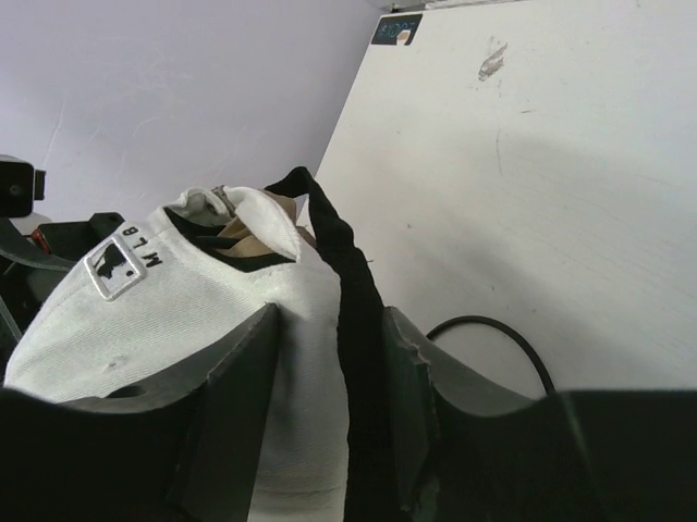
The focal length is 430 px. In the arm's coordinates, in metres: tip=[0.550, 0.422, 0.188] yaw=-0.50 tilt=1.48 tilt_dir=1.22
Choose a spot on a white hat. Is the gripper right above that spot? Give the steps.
White hat: pixel (146, 299)
Spot straight below the gripper: (330, 314)
Offset right in the image ≈ -0.051 m
Offset up in the image ≈ 0.011 m
Image right, in the arm's axes = (cos(yaw), sin(yaw)) = (cos(-0.50), sin(-0.50)) = (0.878, -0.479)
Image up, in the arm's axes = (-sin(yaw), cos(yaw)) = (0.479, 0.878)
Move = offset right * image right + offset up * image up = -0.051 * (0.878, -0.479) + 0.011 * (0.479, 0.878) = (-0.040, 0.034) m
Goal = tip + move = (0.550, 0.422) + (-0.040, 0.034) = (0.510, 0.456) m
Length of the move = sqrt((-0.040)^2 + 0.034^2) = 0.052 m
Lined up (within 0.02 m)? 0.052 >= 0.02, so no
